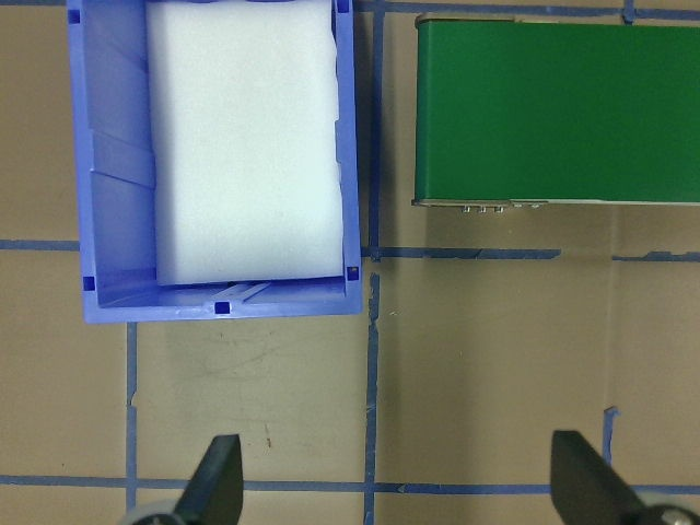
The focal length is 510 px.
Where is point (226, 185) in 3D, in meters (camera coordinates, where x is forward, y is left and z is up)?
(0.469, 0.118, 0.072)

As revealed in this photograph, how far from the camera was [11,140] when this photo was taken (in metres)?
0.497

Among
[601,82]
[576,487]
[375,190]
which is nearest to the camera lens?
[576,487]

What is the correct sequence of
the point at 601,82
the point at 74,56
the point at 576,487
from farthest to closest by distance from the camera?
the point at 601,82 → the point at 74,56 → the point at 576,487

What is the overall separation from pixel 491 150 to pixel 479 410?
0.256m

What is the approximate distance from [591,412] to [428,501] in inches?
7.32

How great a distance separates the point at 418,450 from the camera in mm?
508

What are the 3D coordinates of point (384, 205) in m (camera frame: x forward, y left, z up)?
(0.497, -0.029, 0.057)

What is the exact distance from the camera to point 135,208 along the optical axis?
1.406 ft

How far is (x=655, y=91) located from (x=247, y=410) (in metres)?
0.471

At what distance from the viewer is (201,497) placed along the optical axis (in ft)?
0.363

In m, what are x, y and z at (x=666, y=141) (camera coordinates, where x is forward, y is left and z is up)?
(0.423, -0.262, 0.102)

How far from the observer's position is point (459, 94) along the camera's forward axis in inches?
16.57

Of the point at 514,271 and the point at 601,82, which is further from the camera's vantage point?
the point at 514,271

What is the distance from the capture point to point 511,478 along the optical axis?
50.9 cm

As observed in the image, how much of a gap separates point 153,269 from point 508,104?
1.125ft

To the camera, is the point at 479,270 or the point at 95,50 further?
the point at 479,270

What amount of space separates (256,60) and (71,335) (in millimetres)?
325

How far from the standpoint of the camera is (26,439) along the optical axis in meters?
0.511

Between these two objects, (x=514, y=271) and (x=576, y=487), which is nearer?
(x=576, y=487)

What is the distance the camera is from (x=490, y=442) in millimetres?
507

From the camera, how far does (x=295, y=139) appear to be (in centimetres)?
46.8

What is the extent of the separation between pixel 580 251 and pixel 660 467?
0.768 ft
